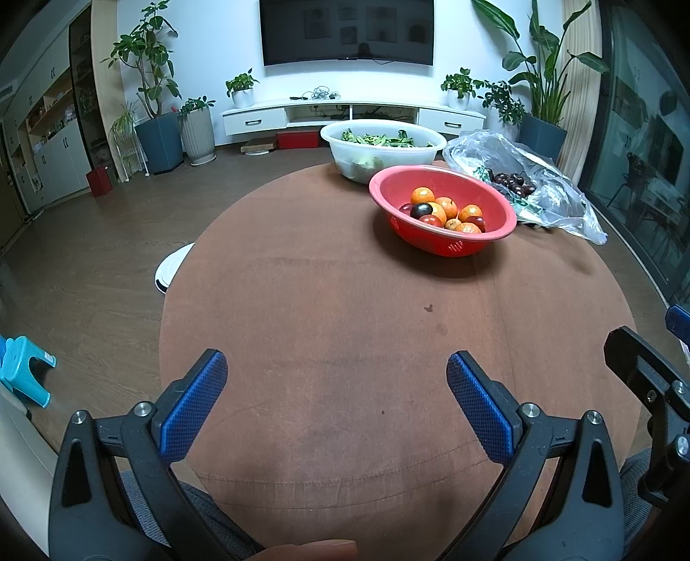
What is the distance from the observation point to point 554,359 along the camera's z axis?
0.204 meters

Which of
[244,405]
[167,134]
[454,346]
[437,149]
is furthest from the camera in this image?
[167,134]

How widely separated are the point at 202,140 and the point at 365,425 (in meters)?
2.444

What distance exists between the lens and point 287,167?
1.862 meters

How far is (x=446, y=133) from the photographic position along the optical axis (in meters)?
2.040

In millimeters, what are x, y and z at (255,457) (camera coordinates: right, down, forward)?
(-61, 134, 162)

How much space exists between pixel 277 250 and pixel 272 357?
6.02 inches

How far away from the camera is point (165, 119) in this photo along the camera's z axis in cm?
162.4

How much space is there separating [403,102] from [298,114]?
0.940 metres

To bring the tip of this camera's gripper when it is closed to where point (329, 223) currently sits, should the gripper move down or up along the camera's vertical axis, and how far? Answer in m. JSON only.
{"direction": "up", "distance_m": 0.116}

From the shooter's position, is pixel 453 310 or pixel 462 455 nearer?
pixel 462 455

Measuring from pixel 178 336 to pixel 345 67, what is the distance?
2.546m

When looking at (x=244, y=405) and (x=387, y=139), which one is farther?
(x=387, y=139)

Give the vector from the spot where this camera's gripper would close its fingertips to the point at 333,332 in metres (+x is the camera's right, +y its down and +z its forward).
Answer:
(-0.002, 0.014, 0.116)

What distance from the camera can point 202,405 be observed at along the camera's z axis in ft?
0.244

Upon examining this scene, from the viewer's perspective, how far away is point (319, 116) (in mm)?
2103

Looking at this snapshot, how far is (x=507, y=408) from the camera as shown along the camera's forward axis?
61 millimetres

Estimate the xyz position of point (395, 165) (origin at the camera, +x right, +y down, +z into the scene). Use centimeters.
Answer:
(9.7, -18.9, 40.4)

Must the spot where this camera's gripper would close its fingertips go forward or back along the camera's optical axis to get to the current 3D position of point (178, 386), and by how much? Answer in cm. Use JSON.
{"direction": "back", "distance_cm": 6.1}

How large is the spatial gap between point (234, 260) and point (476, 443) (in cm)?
32.7

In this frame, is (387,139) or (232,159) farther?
(232,159)

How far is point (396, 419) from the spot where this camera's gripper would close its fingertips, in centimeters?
10.4

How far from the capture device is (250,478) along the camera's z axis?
150mm

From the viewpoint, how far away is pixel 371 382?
0.210m

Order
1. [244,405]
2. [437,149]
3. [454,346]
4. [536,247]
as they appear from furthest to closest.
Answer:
[437,149] → [536,247] → [454,346] → [244,405]

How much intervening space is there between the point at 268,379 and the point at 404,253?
0.220 m

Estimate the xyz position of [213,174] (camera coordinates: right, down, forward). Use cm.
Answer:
(-97.3, -83.4, 184.3)
